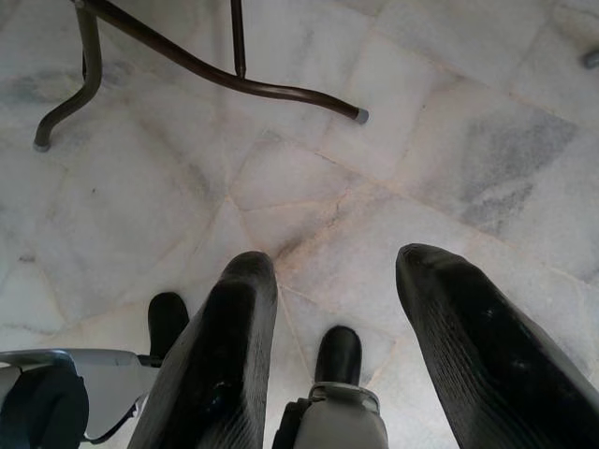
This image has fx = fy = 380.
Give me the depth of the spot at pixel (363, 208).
67.4cm.
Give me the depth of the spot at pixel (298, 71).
73.1cm.
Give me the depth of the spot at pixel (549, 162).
66.2cm.
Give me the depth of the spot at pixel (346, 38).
73.3cm.
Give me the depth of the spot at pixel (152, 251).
70.4cm.
